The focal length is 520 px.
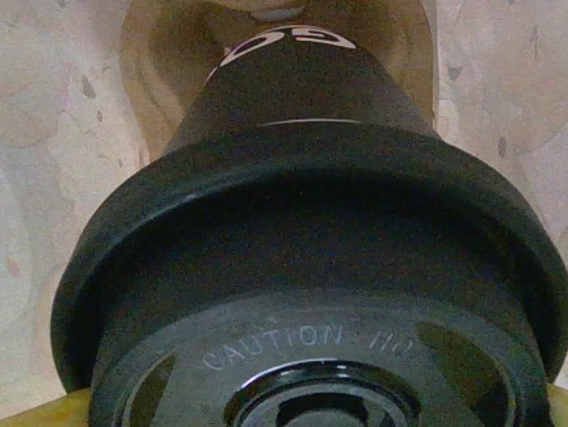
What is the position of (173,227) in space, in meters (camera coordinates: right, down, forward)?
(-0.015, 0.002, 0.072)

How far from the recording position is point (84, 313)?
7.9 centimetres

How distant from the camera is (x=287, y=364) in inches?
2.67

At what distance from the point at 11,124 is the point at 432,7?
0.124 meters

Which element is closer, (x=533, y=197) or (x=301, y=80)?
(x=301, y=80)

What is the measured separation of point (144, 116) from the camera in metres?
0.189

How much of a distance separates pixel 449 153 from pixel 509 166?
7.3cm

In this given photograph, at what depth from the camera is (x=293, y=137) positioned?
0.070 meters

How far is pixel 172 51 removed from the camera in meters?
0.177

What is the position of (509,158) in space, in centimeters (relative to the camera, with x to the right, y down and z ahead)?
(6.0, -1.5, 13.4)

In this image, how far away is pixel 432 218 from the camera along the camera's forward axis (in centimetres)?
7.1

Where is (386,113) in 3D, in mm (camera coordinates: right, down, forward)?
(18, -17, 90)

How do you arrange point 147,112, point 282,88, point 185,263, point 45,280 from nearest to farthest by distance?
point 185,263 < point 282,88 < point 45,280 < point 147,112

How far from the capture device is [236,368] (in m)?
0.068

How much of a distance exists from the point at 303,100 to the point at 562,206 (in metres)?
0.064

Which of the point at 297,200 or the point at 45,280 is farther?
the point at 45,280

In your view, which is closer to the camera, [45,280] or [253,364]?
[253,364]

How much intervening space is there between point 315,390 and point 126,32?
0.463ft

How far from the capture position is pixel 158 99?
7.30 inches

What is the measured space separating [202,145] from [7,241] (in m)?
0.065

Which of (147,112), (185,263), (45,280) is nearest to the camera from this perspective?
(185,263)

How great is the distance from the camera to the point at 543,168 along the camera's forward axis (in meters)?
0.117

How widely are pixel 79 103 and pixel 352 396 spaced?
125 millimetres
